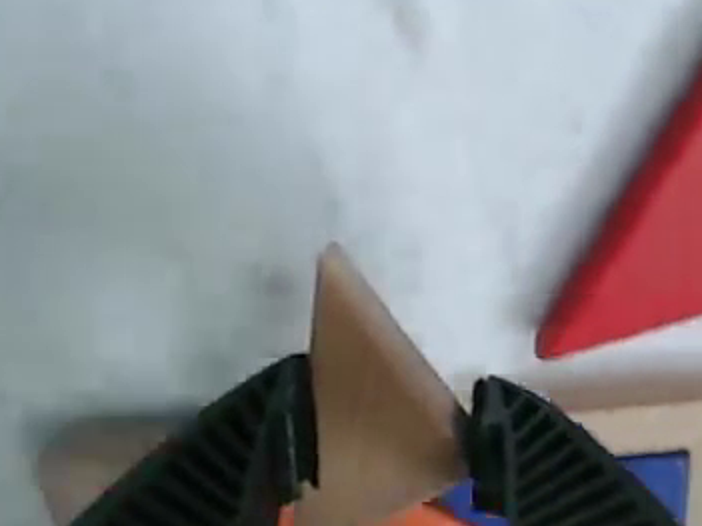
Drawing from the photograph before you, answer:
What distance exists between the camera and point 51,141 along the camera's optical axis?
13.7 cm

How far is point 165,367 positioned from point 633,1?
0.094m

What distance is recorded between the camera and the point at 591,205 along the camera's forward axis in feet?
0.447

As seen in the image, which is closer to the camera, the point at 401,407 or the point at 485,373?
the point at 401,407

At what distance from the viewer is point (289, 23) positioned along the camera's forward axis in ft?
0.416

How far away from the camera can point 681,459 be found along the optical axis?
0.477ft

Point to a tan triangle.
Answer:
(361, 363)

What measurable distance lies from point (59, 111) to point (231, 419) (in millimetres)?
54

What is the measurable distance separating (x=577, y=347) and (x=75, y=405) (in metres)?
0.086

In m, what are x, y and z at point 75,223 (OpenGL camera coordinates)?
(-0.043, 0.006, -0.143)

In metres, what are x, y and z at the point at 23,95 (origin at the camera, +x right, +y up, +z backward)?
(-0.047, 0.024, -0.134)

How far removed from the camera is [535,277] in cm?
14.3

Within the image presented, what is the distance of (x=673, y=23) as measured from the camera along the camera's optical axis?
12.3 centimetres

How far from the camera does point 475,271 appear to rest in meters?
0.143

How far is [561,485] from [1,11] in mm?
98

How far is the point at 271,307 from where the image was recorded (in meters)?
0.149
